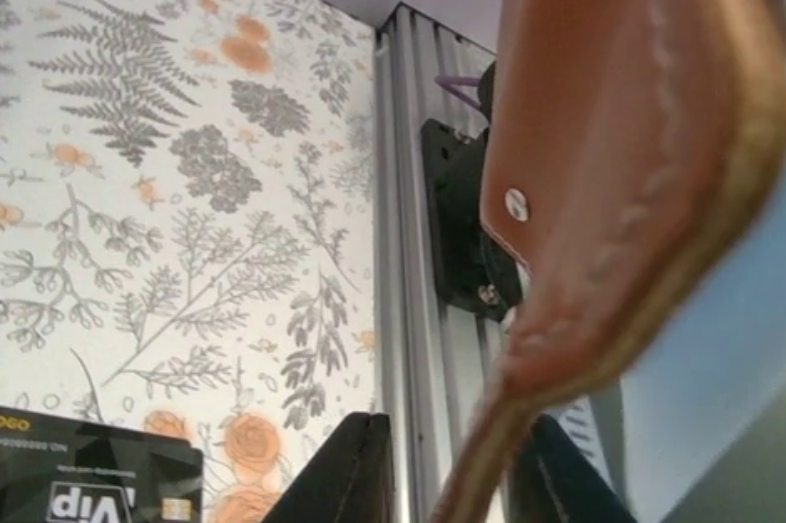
Question: Which way should the camera pan to push the black card located at (84, 503) out of the frame as quickly as possible: left or right?
Answer: right

Question: Would you be wrong to say the black card located at (84, 503) is in neither the centre nor the left of the picture?
Answer: yes

